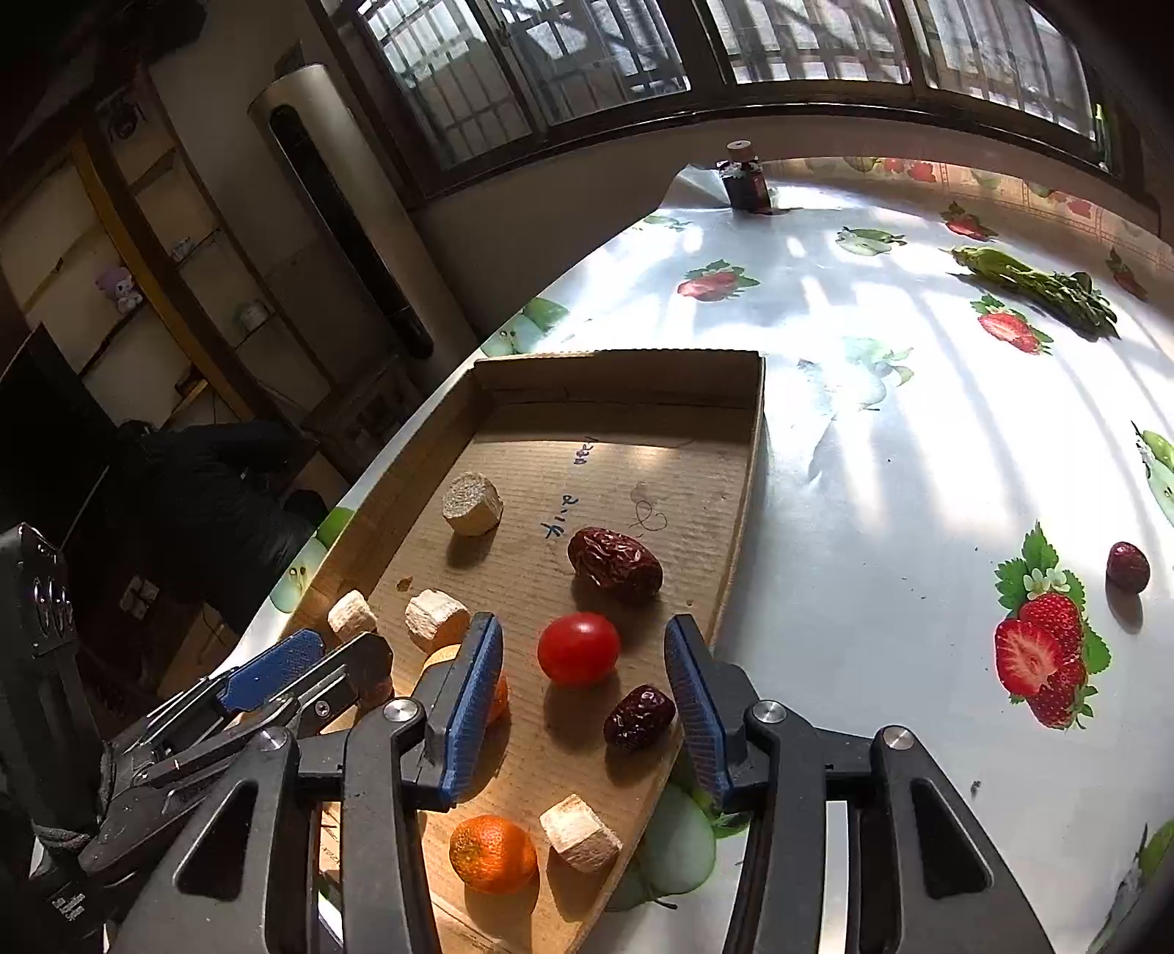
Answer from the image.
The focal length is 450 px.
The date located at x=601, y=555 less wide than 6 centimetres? Yes.
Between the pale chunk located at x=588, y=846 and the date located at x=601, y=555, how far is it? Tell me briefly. 11.1 centimetres
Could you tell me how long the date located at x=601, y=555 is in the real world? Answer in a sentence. I'd put the date located at x=601, y=555 at 4.3 centimetres.
